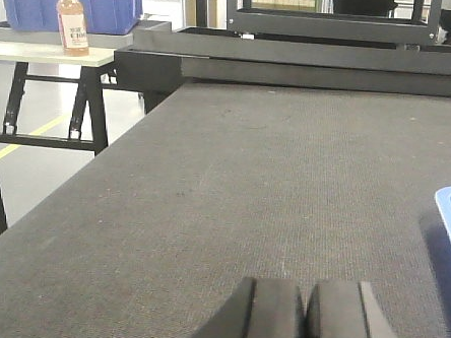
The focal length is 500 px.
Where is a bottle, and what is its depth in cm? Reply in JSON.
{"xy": [68, 6], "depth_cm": 133.9}
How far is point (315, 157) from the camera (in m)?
0.64
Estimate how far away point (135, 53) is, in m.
1.02
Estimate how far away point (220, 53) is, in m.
1.02
